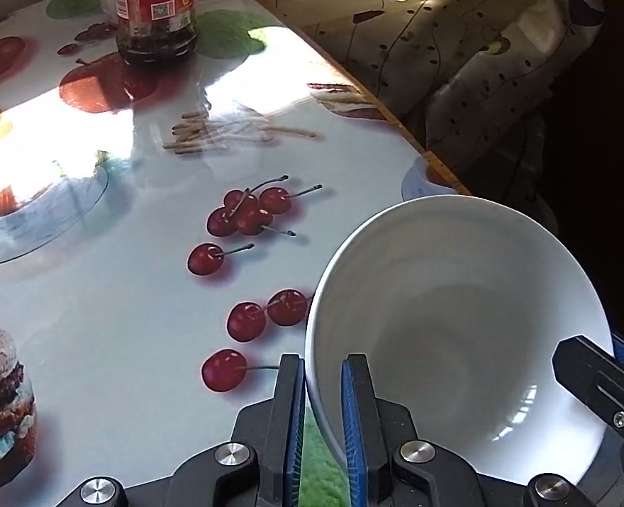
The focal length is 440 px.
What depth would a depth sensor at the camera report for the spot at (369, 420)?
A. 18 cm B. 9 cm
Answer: B.
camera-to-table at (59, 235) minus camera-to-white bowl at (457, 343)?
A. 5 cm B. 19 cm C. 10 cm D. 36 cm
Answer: A.
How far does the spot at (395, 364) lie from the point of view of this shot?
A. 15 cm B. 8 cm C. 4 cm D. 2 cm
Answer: A.
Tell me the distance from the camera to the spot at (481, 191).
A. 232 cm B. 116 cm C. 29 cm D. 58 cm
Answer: D.
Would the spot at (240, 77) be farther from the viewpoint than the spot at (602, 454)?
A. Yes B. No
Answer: A.
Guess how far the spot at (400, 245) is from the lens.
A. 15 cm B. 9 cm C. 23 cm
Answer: A.
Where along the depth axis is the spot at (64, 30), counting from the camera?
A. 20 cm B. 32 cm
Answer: B.
